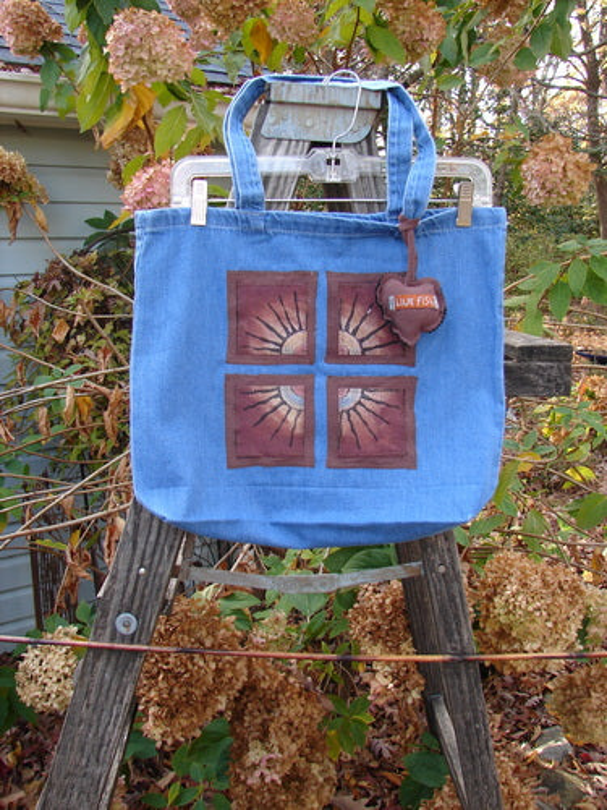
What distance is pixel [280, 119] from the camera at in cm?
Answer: The depth is 119.8 centimetres.
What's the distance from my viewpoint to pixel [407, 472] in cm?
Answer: Looks like 118.6 centimetres.
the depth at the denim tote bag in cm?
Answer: 118.5 centimetres.
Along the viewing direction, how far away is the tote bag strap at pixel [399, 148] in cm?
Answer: It's about 116.5 centimetres away.
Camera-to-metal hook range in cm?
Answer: Roughly 119.7 centimetres from the viewpoint.
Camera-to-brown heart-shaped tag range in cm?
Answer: Somewhere near 114.3 centimetres.
